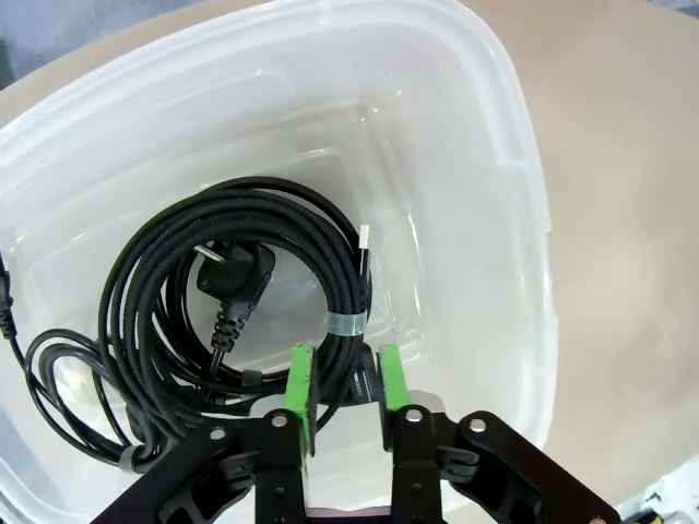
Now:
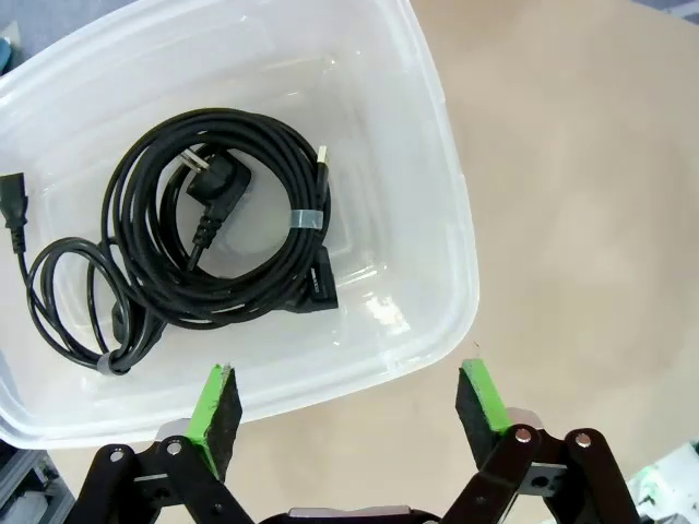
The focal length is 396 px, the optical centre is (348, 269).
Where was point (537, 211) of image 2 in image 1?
[587, 267]
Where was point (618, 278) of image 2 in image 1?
[655, 324]
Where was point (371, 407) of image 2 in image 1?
hidden
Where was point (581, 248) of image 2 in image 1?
[625, 299]
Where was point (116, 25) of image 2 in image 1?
[74, 104]
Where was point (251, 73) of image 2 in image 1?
[267, 123]
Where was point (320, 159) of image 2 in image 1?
[363, 244]
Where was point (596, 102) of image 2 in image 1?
[654, 141]
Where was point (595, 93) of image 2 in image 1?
[653, 130]
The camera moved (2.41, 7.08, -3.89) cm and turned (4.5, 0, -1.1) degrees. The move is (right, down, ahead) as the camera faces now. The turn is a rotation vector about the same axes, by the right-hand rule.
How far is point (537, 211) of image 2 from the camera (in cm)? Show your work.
Same point in image 1: (587, 267)
Lens distortion: too large to triangulate
Depth by eye ≈ 30.1 cm
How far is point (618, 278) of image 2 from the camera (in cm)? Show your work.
Same point in image 1: (655, 324)
Lens distortion: too large to triangulate
Depth by eye ≈ 32.4 cm
